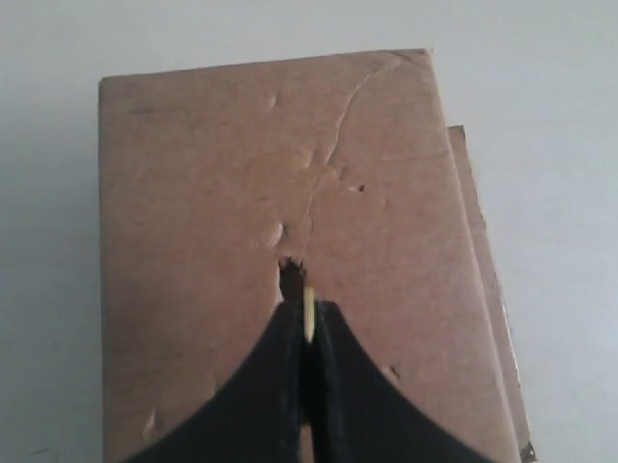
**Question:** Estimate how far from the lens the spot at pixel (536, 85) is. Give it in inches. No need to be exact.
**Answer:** 12 inches

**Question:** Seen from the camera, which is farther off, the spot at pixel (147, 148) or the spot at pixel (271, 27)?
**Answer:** The spot at pixel (271, 27)

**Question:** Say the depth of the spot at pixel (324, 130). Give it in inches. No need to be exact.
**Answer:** 7 inches

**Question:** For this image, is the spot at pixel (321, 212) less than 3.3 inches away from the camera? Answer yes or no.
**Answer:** No

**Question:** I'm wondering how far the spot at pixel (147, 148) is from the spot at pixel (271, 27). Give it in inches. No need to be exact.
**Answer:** 7 inches

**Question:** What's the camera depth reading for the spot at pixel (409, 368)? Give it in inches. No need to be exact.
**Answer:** 6 inches

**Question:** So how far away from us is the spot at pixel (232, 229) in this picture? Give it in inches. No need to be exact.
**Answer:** 7 inches

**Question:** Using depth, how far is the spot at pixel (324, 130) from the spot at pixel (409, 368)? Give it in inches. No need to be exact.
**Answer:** 4 inches

